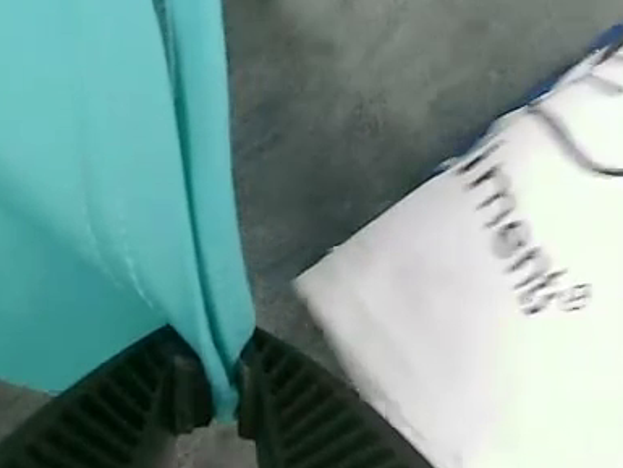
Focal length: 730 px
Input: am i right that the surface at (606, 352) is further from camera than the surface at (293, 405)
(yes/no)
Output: Yes.
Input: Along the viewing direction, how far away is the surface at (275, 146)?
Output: Roughly 26.1 centimeters.
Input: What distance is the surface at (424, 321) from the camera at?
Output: Roughly 25.3 centimeters.
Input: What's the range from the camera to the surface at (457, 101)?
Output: Roughly 28.7 centimeters.
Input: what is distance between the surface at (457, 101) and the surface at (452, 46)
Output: Roughly 2.1 centimeters.
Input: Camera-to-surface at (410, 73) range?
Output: Roughly 27.7 centimeters.
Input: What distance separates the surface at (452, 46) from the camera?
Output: Roughly 28.3 centimeters.
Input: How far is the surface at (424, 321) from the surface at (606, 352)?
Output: Roughly 8.1 centimeters.
